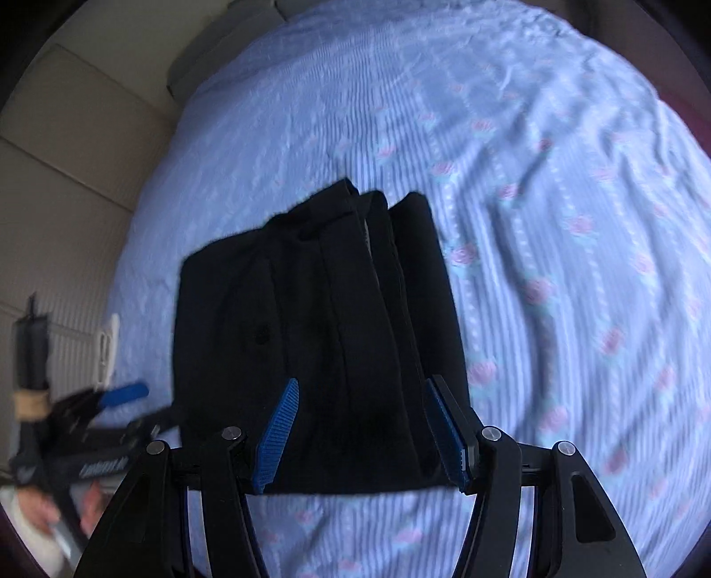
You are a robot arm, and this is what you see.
Is a light blue striped sheet visible? (Y/N)
Y
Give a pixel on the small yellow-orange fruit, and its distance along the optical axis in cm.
no small yellow-orange fruit in this image
Determine whether the spot at pixel [144, 318] or the spot at pixel [245, 97] is closer to the camera.
spot at pixel [144, 318]
